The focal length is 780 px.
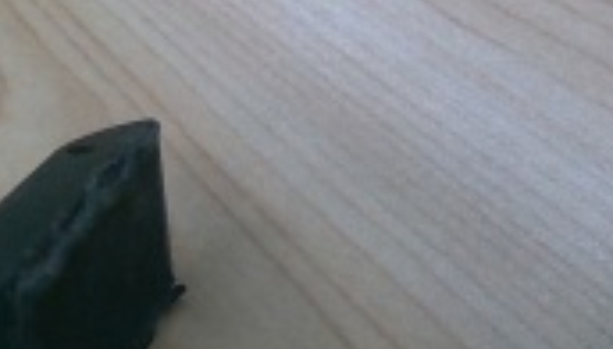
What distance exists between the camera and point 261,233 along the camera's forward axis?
109mm

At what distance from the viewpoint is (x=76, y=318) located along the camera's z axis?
0.232 feet

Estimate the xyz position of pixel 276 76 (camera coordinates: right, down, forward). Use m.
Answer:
(-0.004, -0.015, 0.120)

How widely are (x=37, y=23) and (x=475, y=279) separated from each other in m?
0.080

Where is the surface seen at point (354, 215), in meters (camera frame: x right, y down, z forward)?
(0.007, 0.006, 0.109)

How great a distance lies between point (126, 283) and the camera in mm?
80

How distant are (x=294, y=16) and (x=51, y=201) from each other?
61 millimetres

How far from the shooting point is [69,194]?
2.94 inches

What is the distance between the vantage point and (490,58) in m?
0.117

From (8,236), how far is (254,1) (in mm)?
68

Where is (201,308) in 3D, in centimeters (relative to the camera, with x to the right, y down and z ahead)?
(-1.3, 1.7, 10.6)

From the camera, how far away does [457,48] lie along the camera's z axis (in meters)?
0.118

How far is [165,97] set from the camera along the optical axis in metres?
0.120

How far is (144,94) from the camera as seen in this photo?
0.120m

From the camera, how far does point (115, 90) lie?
12.1 centimetres

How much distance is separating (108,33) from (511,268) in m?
0.072
